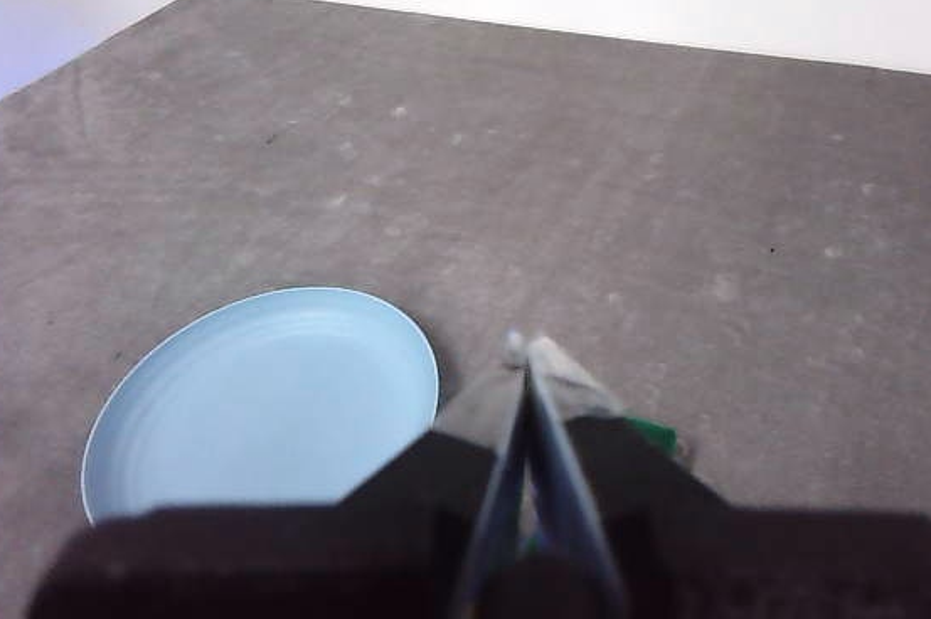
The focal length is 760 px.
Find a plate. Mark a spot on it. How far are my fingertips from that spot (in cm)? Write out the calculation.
Where the fingertips would meet: pixel (527, 359), depth ≈ 13.4 cm
Plate: pixel (261, 401), depth ≈ 47.2 cm
Ahead = object depth - fingertip depth = 47.2 - 13.4 = 33.8 cm
Right of the fingertips ≈ -16.5 cm
Down from the fingertips ≈ 9.1 cm
Total distance = sqrt(ahead^2 + right^2 + down^2) = sqrt(33.8^2 + (-16.5)^2 + 9.1^2) = 38.7 cm
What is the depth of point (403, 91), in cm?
77.3
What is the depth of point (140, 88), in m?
0.825
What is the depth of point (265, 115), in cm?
75.8
